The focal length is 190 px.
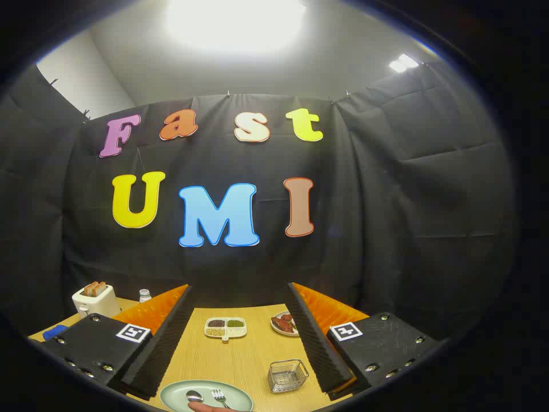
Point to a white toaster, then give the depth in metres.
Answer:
(95, 298), 0.318 metres

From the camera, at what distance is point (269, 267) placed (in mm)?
757

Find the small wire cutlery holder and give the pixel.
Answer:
(287, 375)

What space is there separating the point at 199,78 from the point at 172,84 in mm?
288

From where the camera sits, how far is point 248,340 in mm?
457

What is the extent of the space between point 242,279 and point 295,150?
70.6 centimetres

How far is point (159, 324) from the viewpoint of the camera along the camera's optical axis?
0.224 feet

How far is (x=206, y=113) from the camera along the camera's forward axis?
763mm

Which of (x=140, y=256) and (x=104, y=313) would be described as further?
(x=140, y=256)

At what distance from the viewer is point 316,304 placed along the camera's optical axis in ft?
0.362

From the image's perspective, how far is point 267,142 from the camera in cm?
81.9

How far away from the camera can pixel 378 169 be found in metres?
0.829

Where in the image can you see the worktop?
(238, 357)

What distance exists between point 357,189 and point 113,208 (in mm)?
1166

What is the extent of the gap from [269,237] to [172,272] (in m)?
0.448

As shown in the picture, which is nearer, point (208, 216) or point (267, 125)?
point (208, 216)

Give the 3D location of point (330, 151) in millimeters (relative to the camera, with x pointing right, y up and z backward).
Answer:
(297, 318, -900)

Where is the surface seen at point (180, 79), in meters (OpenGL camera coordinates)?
(-0.833, 1.473, -1.268)

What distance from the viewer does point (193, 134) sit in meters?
0.739

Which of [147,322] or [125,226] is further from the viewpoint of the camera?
[125,226]

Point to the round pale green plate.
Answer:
(175, 394)
